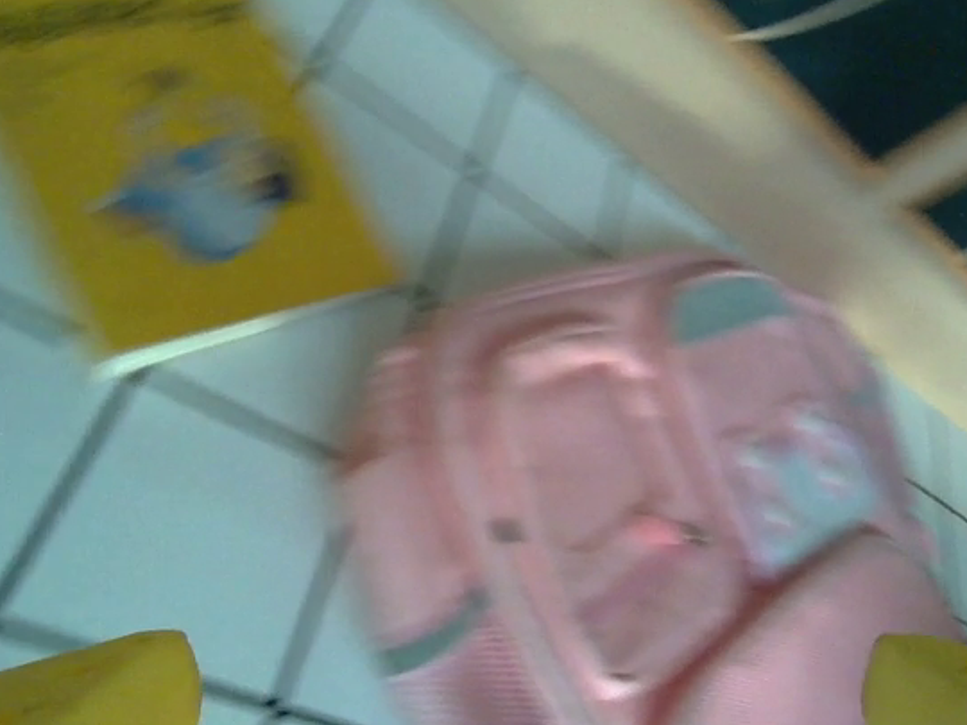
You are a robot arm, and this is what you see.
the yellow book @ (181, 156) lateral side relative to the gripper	left
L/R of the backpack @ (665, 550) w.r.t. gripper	right
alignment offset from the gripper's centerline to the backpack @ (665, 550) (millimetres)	right by 68; down by 139
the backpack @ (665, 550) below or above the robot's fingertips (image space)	above
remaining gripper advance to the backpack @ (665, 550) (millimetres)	206
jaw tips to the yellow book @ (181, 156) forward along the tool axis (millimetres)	244
